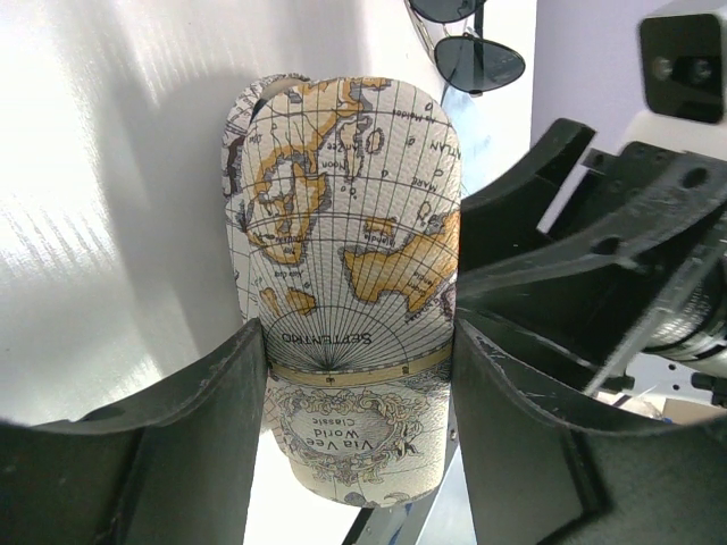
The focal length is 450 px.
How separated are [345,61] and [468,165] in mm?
206

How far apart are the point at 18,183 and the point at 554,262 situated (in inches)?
6.07

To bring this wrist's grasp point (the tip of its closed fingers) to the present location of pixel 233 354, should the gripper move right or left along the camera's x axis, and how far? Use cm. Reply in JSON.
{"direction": "left", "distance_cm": 3.1}

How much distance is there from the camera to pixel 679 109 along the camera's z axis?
18.6cm

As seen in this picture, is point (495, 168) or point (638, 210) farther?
point (495, 168)

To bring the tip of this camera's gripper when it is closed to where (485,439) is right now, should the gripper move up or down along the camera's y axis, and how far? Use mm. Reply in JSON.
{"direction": "down", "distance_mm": 22}

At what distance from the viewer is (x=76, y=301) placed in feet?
0.383

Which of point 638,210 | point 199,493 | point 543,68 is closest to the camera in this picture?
point 199,493

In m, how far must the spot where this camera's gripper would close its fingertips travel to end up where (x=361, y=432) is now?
0.033

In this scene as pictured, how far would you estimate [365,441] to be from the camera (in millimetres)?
144

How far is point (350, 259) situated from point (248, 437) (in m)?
0.055

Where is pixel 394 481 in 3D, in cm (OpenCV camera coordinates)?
(1.0, 7.2, 15.5)

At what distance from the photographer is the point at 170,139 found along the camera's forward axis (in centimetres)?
13.4

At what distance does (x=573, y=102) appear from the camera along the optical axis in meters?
0.632

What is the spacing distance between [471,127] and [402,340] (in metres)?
0.303

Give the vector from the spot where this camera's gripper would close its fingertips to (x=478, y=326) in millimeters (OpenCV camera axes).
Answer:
(42, 0, 11)

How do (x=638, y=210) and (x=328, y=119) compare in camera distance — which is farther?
(x=638, y=210)

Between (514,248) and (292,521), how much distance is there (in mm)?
179

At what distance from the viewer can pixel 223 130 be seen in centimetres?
15.1

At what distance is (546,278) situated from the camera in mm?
152

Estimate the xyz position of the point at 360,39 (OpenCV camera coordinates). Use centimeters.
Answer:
(-0.3, -11.7, 21.7)

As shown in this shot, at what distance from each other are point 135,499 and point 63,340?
72 millimetres

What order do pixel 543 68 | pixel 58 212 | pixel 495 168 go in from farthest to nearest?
pixel 543 68 > pixel 495 168 > pixel 58 212

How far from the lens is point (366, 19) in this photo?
0.219 m

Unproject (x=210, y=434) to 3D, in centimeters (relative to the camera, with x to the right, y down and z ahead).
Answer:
(-3.2, 3.2, 8.9)

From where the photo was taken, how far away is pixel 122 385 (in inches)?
5.20

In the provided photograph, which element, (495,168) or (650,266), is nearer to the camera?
(650,266)
